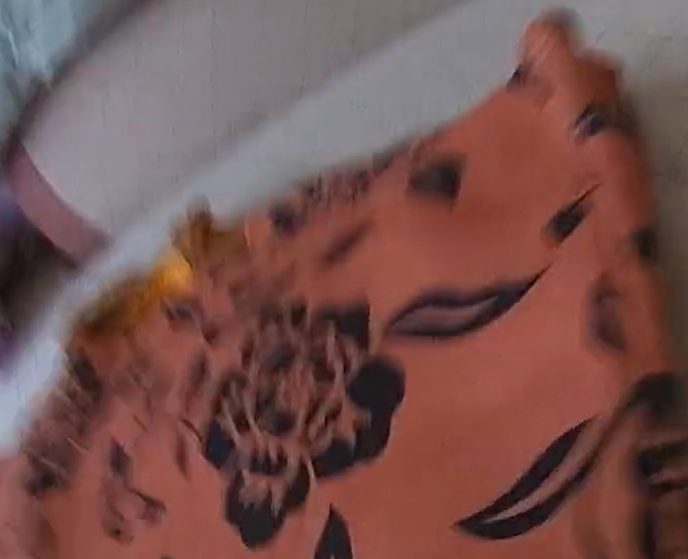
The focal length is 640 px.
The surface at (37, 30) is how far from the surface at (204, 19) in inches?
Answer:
4.7
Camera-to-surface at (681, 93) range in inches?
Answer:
7.2
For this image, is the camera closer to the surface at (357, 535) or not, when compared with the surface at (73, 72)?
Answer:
yes
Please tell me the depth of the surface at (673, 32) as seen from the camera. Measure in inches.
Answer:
8.2
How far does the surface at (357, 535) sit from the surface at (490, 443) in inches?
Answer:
1.4
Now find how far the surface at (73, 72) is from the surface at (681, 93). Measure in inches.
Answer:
16.6
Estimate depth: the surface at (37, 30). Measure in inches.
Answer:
15.4
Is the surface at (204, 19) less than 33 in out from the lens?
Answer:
yes
